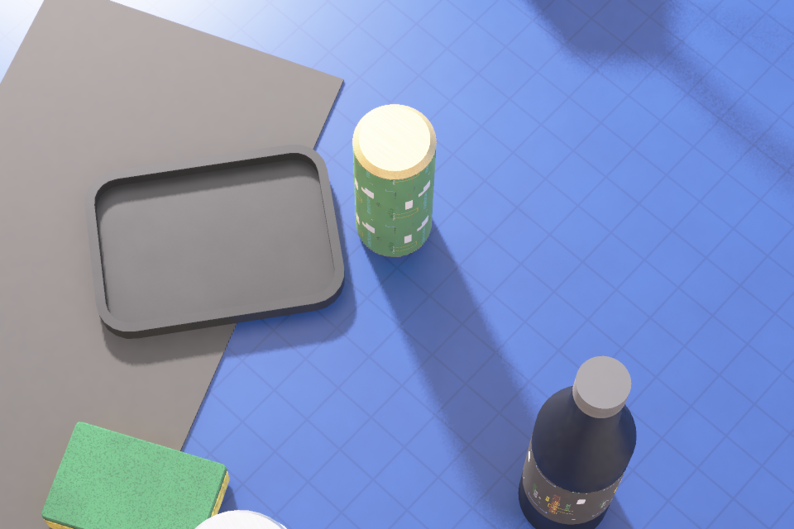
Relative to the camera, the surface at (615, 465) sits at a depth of 40.4 inches.
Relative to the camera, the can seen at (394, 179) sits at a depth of 43.8 inches.
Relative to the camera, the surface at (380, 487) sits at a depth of 46.1 inches.
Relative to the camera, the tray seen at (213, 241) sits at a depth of 48.5 inches.
